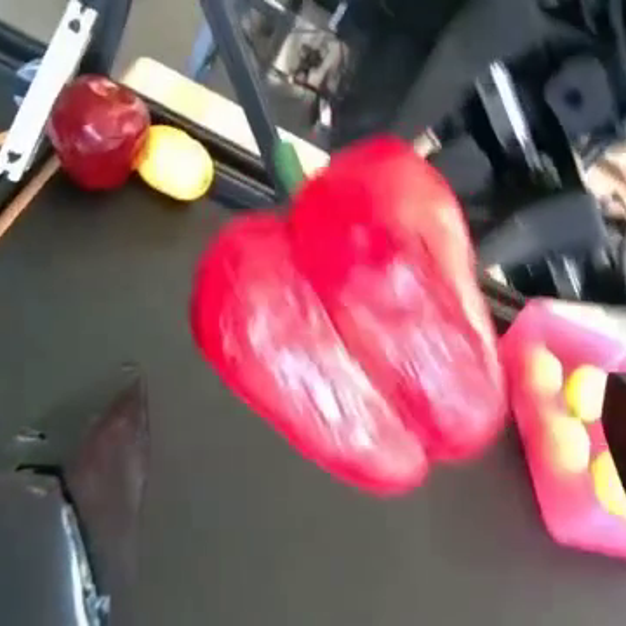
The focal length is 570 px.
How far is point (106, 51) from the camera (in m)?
0.47
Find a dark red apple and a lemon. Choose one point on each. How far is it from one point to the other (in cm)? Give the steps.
Dark red apple: pixel (101, 113), depth ≈ 42.6 cm
Lemon: pixel (174, 162), depth ≈ 49.3 cm
Gap across the image ≈ 3.9 cm
Depth gap = 49.3 − 42.6 = 6.7 cm
Total distance = √(gap across the image² + depth gap²) = √(3.9² + 6.7²) = 7.8 cm
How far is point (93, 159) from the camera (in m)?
0.44
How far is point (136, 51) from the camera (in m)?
0.63
